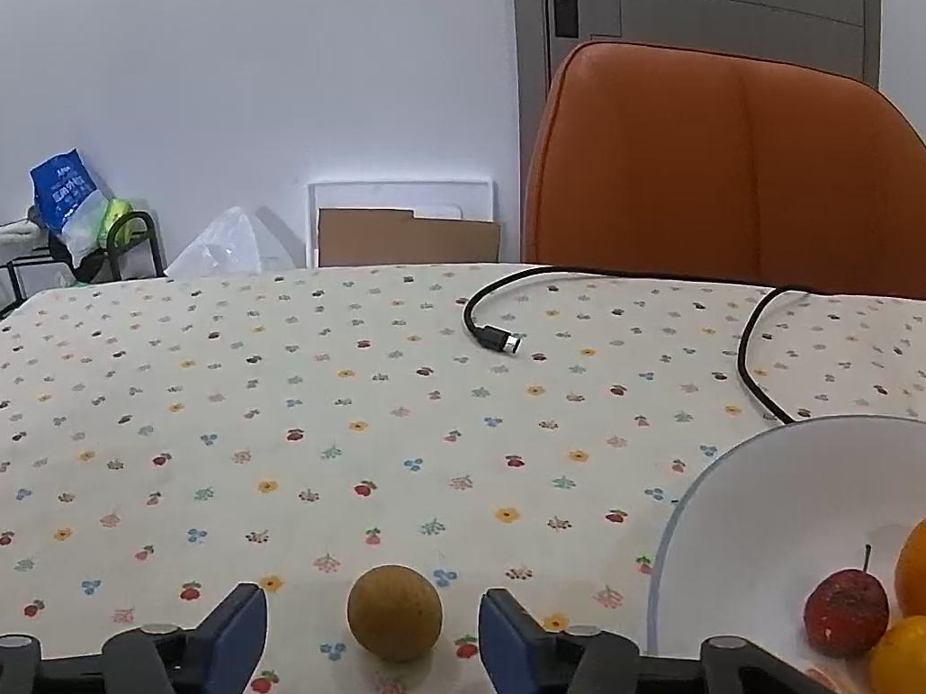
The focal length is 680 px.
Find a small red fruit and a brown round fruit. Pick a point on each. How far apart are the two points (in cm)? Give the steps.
Small red fruit: at (845, 615), depth ~ 14.3 cm
Brown round fruit: at (395, 624), depth ~ 17.1 cm
Offset in the image plane ~ 12.0 cm
Depth offset = 17.1 - 14.3 = 2.8 cm
Total distance = sqrt(offset in the image plane**2 + depth offset**2) = sqrt(12.0**2 + 2.8**2) = 12.3 cm
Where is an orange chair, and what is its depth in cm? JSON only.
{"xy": [749, 178], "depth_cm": 49.8}
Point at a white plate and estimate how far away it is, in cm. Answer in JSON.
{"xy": [794, 475], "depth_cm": 17.7}
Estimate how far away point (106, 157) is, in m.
1.685
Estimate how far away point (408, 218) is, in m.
1.530
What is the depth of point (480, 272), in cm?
41.4
